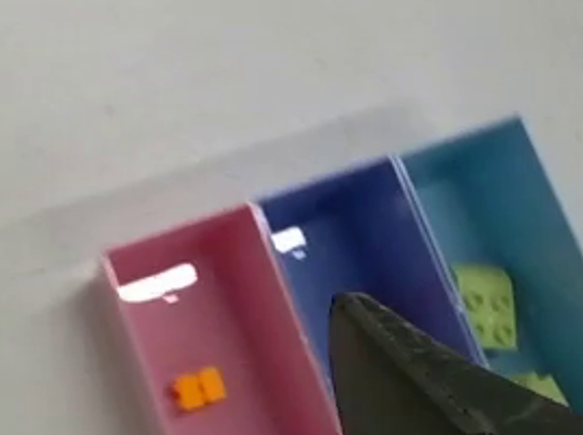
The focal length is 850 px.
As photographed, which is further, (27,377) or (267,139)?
(267,139)

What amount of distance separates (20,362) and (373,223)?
0.193 m

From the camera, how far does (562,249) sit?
44.4 cm

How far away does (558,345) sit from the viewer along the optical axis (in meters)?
0.470

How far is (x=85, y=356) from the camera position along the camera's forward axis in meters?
0.419

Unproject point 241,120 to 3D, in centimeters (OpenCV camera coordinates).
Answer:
(-2.9, -5.5, 47.8)

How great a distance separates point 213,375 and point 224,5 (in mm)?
215

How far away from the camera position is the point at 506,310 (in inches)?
18.39

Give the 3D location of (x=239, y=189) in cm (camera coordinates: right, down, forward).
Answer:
(-2.9, -1.5, 46.8)

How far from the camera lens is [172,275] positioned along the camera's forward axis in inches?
17.30

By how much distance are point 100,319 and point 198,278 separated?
55mm

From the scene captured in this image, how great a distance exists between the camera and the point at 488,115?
52.6 centimetres

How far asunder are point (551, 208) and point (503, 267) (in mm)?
59

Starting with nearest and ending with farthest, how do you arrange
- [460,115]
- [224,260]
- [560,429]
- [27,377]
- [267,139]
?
[560,429] → [27,377] → [224,260] → [267,139] → [460,115]

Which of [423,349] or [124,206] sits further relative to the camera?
[124,206]

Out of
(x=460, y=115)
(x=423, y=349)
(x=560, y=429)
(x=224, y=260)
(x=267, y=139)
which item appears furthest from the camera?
(x=460, y=115)

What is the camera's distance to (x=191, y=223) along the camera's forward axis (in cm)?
37.8

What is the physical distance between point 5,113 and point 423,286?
0.234 metres

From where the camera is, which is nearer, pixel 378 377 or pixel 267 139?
pixel 378 377

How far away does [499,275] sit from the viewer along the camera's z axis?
477 mm

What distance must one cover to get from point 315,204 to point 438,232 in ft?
0.261

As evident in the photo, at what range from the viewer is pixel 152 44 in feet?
1.553

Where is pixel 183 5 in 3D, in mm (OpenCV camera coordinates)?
(-63, -122, 485)
